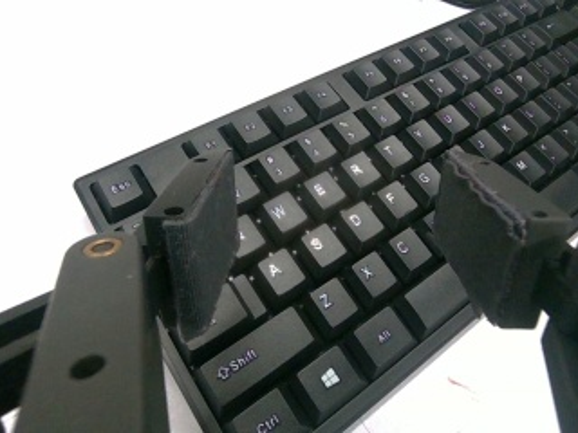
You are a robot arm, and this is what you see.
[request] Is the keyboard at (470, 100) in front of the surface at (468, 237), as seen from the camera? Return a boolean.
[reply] False
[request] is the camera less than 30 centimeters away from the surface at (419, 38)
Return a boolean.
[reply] True
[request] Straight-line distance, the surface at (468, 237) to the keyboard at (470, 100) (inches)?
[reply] It's about 4.9 inches.
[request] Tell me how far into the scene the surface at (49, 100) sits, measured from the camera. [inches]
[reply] 7.4 inches or so.
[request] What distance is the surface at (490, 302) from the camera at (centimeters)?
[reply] Approximately 8.1 centimeters.
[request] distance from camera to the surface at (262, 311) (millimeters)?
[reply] The depth is 135 millimeters.
